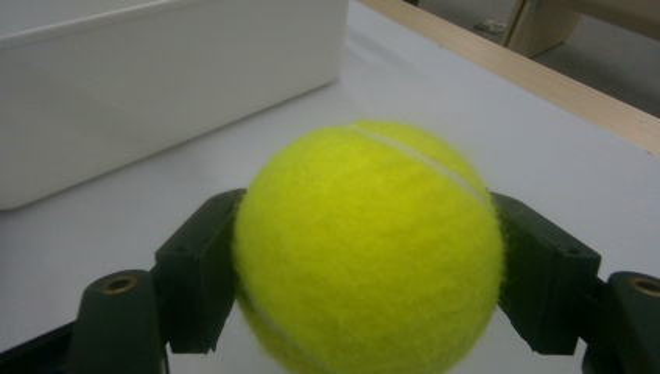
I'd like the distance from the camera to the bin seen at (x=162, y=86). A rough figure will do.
Around 8 in
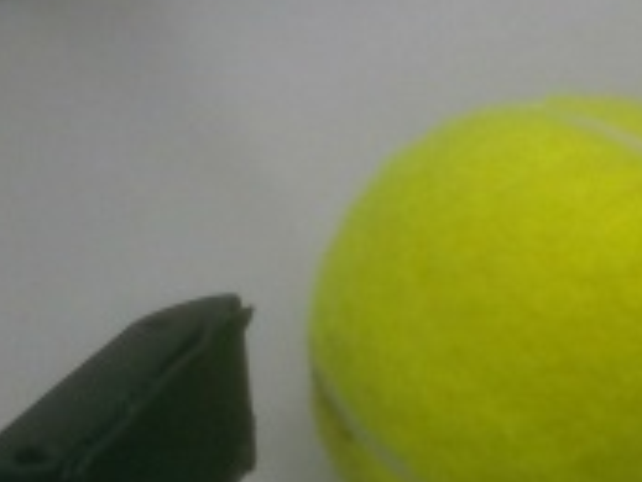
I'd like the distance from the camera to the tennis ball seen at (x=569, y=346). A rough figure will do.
Around 3 in
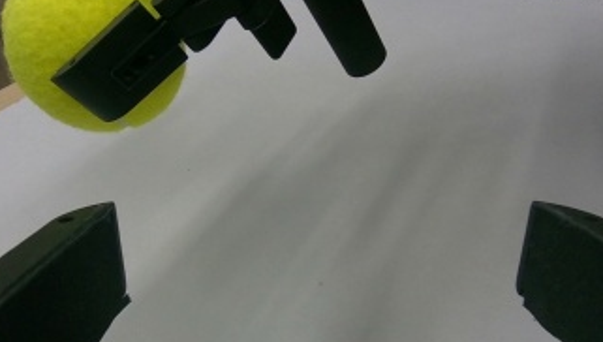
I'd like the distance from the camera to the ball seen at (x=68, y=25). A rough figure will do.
Around 5 in
